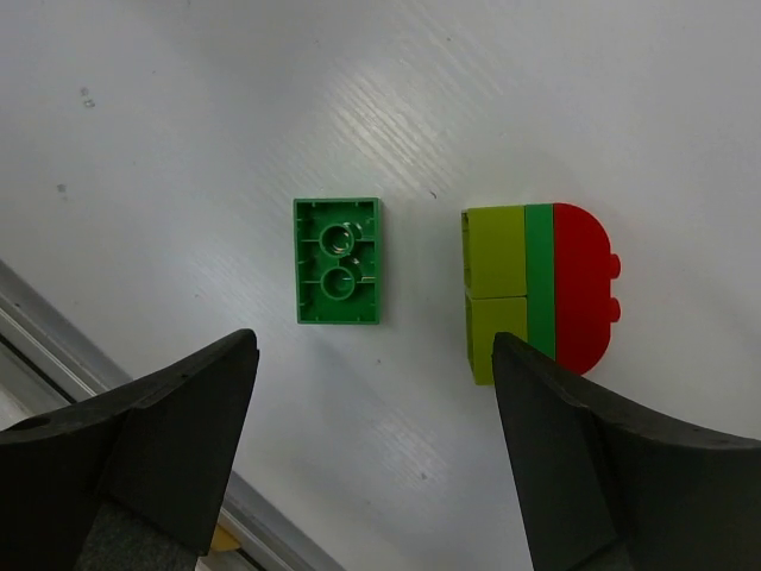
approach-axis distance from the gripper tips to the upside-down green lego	38mm
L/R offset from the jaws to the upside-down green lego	left: 14mm
